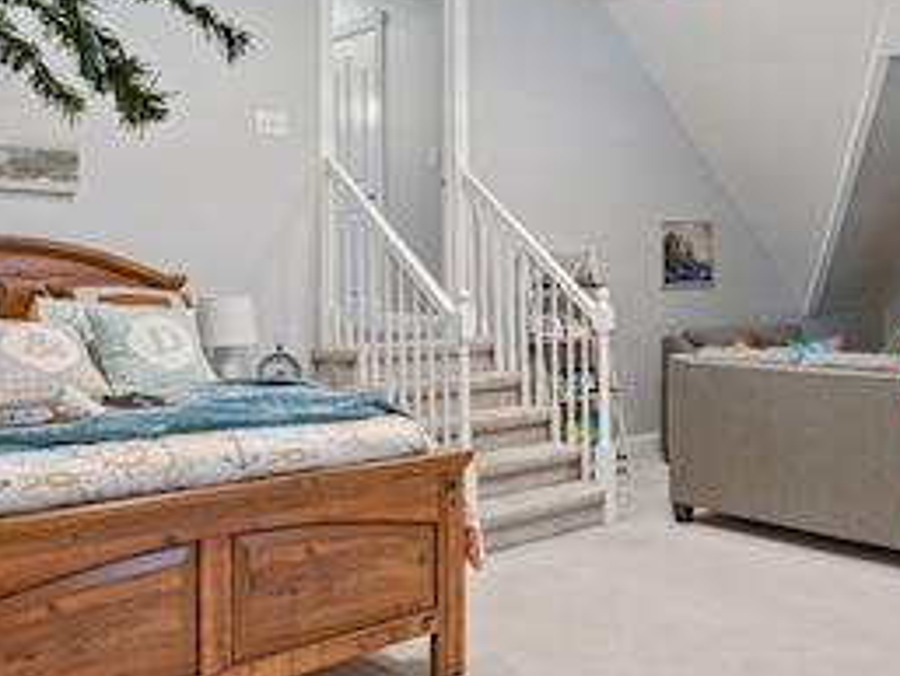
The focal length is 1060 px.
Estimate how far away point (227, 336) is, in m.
4.699
